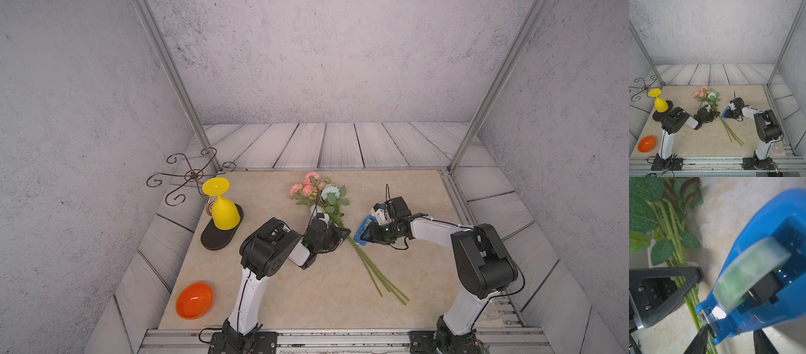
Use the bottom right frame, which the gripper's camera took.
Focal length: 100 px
displacement to the stems @ column 674, row 238, fingertip origin, gripper axes
Reply in plain English. Head 7.1 centimetres left, 6.4 centimetres up and 6.0 centimetres forward.
